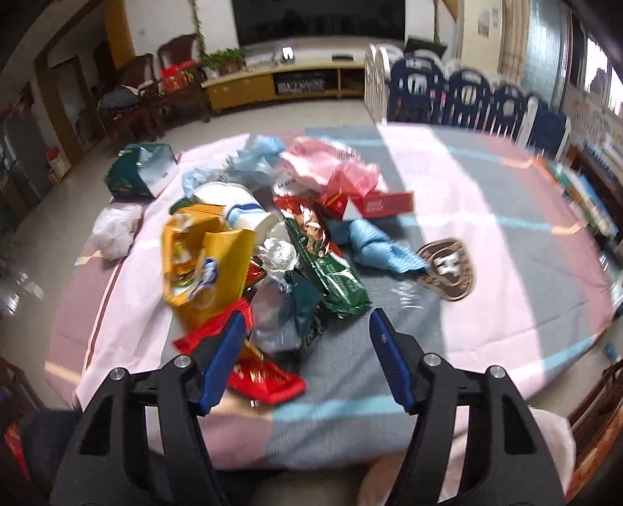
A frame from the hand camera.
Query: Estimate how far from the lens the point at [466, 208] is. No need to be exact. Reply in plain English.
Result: Looks like 285 mm.
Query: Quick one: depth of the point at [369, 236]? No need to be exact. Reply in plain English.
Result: 224 mm.
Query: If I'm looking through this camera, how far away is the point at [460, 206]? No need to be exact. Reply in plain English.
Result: Around 288 mm.
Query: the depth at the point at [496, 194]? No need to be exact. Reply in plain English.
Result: 304 mm.
